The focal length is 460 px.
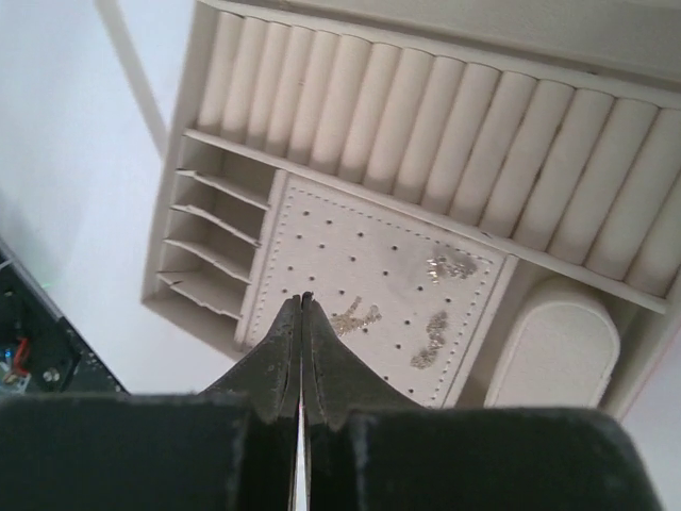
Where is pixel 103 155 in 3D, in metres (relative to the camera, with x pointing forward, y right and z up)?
(0.369, -0.198, 0.083)

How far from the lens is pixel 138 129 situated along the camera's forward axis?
34.9 cm

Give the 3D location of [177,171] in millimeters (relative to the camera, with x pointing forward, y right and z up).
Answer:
(236, -86, 44)

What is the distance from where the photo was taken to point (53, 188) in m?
0.403

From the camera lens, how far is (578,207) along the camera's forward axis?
174 mm

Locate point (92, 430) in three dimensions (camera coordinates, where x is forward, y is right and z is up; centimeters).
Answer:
(3.0, -1.7, -1.2)

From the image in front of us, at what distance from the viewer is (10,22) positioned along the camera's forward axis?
0.395m

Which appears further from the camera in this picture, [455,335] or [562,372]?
[455,335]

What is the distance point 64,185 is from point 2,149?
9.9cm

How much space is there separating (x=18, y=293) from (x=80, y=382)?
114mm

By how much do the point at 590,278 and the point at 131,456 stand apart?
171mm

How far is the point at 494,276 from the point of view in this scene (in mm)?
182

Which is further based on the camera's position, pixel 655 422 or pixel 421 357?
pixel 655 422

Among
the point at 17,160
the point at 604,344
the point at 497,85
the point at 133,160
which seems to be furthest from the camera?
the point at 17,160

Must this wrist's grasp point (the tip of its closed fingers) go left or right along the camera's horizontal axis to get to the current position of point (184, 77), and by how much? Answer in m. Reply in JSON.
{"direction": "left", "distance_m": 0.064}

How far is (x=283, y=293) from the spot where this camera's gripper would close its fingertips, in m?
0.077

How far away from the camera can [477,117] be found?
184mm

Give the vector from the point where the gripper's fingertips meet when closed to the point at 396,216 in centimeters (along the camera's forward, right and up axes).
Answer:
(4.8, 3.6, 3.3)

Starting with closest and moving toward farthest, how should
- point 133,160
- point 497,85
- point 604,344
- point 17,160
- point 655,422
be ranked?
1. point 604,344
2. point 497,85
3. point 655,422
4. point 133,160
5. point 17,160

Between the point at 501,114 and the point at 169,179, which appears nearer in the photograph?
the point at 501,114

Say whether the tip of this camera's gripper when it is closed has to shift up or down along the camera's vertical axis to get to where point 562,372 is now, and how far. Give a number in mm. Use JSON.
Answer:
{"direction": "down", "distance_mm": 25}

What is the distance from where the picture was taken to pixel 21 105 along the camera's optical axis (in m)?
0.405

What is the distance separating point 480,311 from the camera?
18.6 cm

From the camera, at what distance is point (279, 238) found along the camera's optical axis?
220mm

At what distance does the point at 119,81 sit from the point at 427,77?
0.893ft

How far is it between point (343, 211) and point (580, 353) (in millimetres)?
107

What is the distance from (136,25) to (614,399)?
14.77 inches
